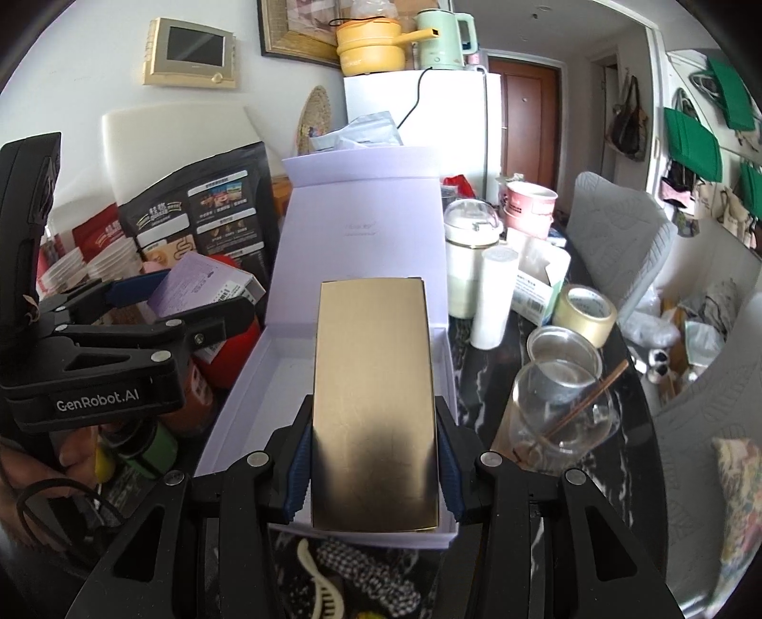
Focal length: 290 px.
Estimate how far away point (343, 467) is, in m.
0.093
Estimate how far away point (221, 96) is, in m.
0.411
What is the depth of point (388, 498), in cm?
8.8
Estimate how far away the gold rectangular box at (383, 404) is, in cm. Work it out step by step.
True size ≈ 4.3 cm
Opposite edges: (313, 406), (434, 404)
Apparent size = √((434 − 313)² + (406 − 404)²) = 121 px
Distance from the camera = focal length × true size / apparent size = 290 × 4.3 / 121 = 10.3 cm
